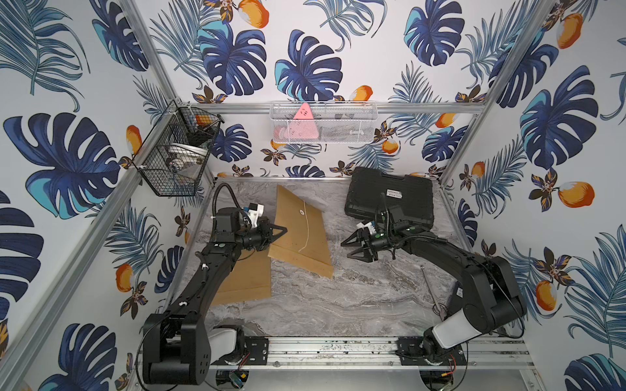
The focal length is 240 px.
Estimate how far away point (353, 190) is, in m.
1.100
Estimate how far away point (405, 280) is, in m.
0.913
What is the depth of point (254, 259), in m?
0.720
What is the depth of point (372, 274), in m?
0.928
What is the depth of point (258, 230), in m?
0.732
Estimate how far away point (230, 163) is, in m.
1.216
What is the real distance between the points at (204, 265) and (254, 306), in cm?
39.3
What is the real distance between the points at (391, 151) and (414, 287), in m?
0.614
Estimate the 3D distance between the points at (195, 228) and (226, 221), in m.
0.571
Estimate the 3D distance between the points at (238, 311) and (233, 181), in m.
0.649
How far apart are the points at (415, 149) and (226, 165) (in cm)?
92.4
